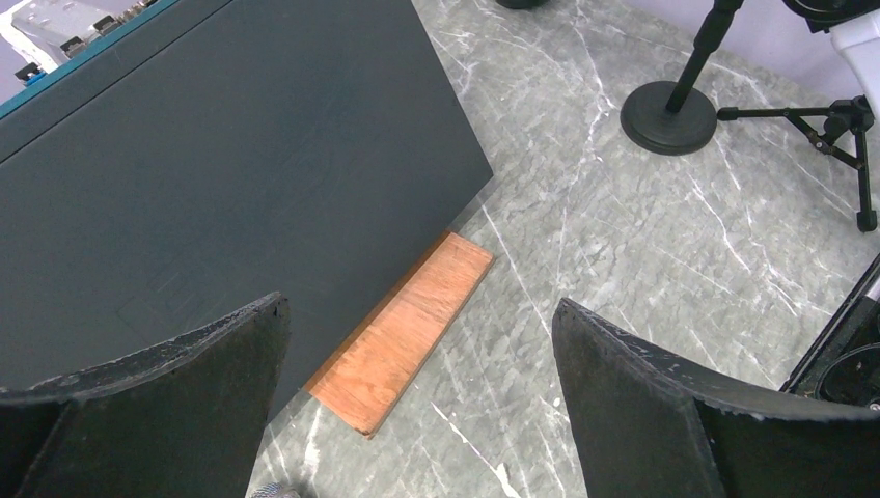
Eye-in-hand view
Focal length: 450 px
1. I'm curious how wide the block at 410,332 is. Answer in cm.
Maybe 7.0 cm.
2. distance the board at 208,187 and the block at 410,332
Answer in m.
I get 0.228 m.
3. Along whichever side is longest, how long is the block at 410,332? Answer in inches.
Approximately 8.6 in.
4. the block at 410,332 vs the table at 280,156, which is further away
It would be the block.
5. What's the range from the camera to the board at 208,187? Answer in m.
The camera is 0.317 m from the board at 208,187.
